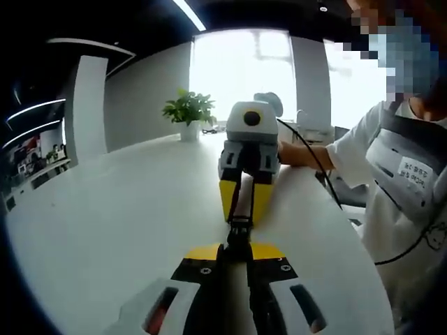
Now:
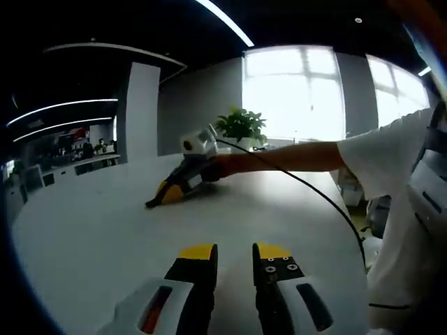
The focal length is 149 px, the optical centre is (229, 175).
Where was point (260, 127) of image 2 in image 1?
[209, 108]
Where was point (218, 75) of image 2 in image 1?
[166, 61]
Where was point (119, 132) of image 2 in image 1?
[68, 134]
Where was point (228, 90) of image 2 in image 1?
[176, 75]
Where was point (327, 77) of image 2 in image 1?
[281, 60]
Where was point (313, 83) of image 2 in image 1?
[265, 65]
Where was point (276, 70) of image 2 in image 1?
[227, 53]
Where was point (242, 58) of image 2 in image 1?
[192, 43]
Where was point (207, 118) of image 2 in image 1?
[154, 106]
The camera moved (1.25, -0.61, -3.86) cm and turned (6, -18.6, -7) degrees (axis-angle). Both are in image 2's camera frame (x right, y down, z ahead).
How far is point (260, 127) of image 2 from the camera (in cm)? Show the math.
In image 1: (209, 108)
Lens distortion: too large to triangulate
Estimated depth ~ 100.7 cm
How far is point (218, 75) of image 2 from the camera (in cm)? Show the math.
In image 1: (166, 61)
Lens distortion: too large to triangulate
Estimated depth ~ 247.2 cm
